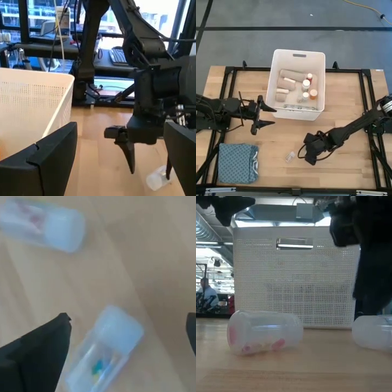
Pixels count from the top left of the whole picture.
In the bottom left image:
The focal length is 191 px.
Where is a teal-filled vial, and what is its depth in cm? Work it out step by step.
Pixel: (104, 350)
Edge pixels: (82, 343), (121, 368)
Span in the image = sqrt((121 - 82)**2 + (368 - 343)**2) = 46 px
True span ~ 3.1 cm
Depth = focal length * true span / span in the image = 191 * 3.1 / 46 = 12.9 cm
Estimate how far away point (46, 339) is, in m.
0.072
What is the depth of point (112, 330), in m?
0.121
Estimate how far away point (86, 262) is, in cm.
15.4
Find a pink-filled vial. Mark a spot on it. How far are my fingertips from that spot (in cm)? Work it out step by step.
Where the fingertips would meet: at (134, 323), depth ~ 10.9 cm
Pink-filled vial: at (40, 223), depth ~ 13.6 cm
Forward = object depth - fingertip depth = 13.6 - 10.9 = 2.7 cm
Right of the fingertips ~ -6.4 cm
Down from the fingertips ~ -6.7 cm
Distance = sqrt(forward**2 + right**2 + down**2) = sqrt(2.7**2 + (-6.4)**2 + (-6.7)**2) = 9.7 cm
